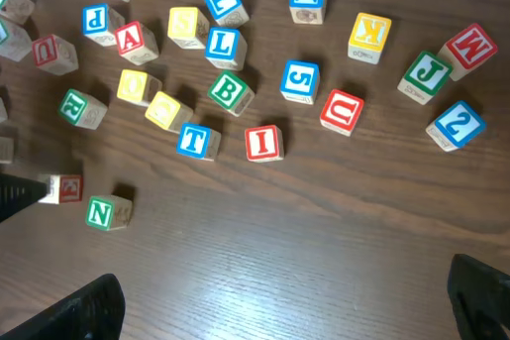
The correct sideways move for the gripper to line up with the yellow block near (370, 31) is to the right.
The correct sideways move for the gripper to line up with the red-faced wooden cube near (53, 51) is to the left.
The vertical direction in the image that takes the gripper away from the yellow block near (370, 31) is down.
